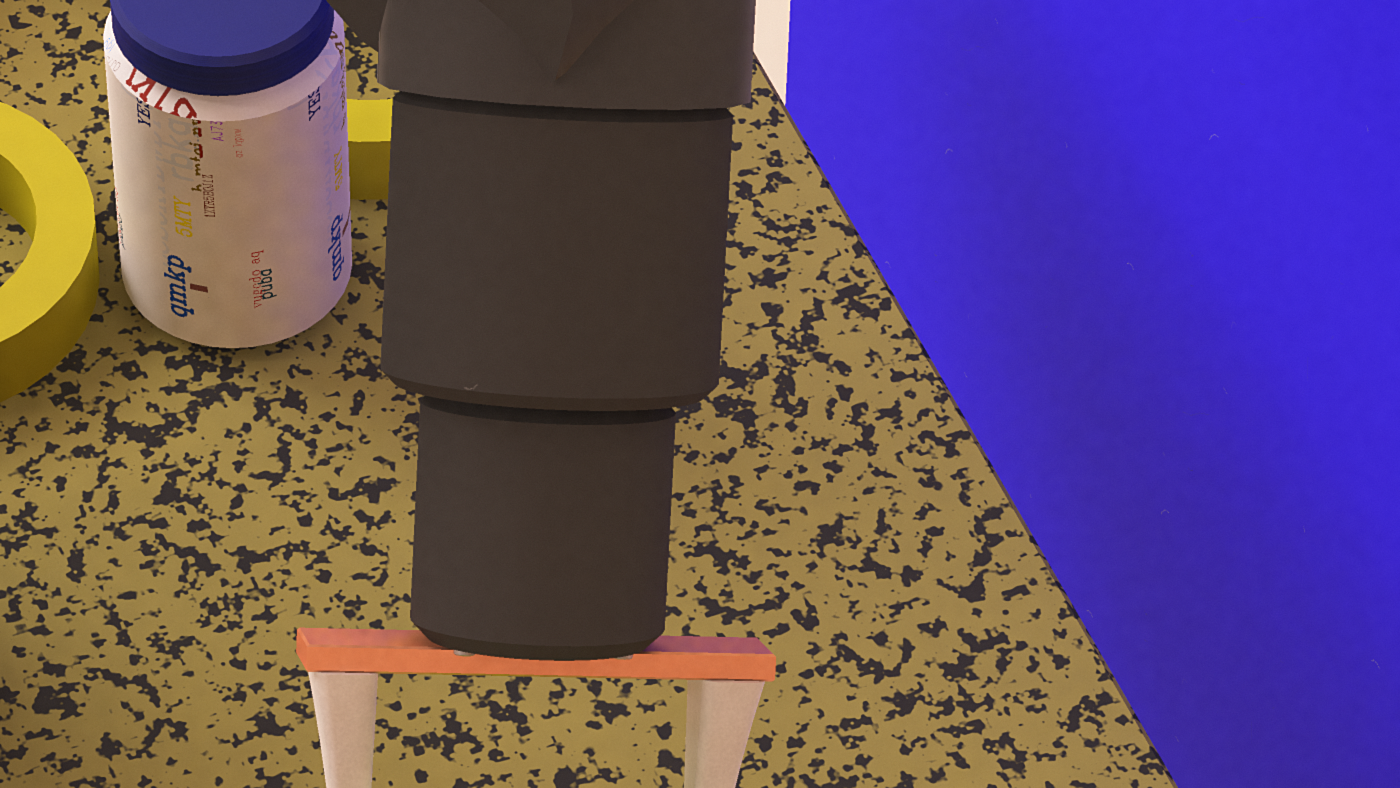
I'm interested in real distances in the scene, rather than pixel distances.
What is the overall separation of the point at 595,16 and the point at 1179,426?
0.714m

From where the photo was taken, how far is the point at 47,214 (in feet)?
5.238

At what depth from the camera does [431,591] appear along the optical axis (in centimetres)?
120.7

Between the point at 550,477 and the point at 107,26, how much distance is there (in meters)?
0.392

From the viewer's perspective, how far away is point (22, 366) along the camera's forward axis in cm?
157.7

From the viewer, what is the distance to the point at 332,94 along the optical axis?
1.541m

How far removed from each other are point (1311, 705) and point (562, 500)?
65.2cm

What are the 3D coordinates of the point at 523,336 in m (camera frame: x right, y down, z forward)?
(-0.037, -0.012, 1.179)

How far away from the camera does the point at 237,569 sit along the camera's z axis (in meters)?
1.543

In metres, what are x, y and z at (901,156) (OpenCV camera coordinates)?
(0.073, -0.085, 2.041)

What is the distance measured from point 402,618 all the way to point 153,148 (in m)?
0.144

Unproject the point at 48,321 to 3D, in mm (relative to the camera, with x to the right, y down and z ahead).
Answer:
(-181, -20, 1575)

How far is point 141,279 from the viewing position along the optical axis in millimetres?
1584

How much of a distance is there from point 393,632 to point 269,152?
33.4 centimetres

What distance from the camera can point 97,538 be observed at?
1549mm

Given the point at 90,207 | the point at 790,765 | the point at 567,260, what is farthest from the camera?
the point at 90,207

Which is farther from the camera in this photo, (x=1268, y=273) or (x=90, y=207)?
(x=1268, y=273)

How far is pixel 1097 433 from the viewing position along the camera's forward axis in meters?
1.923

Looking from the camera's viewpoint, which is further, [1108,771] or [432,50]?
[1108,771]

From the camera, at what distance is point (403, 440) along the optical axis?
157.6 cm

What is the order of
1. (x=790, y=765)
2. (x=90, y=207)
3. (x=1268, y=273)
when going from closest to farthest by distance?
(x=790, y=765) → (x=90, y=207) → (x=1268, y=273)

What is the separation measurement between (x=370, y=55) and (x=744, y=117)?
0.113m

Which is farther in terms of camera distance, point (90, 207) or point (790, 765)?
point (90, 207)
